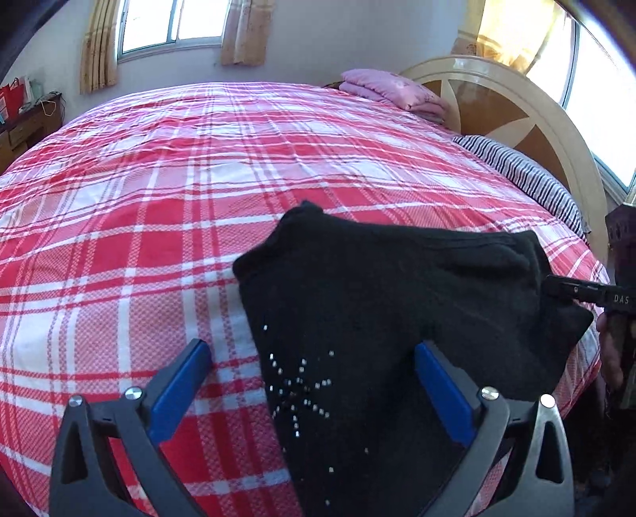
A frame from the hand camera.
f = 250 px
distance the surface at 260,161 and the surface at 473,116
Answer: ~126.6 centimetres
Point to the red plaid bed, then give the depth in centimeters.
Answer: 159,191, 17.1 centimetres
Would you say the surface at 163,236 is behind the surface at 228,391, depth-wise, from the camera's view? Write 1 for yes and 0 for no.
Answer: 1
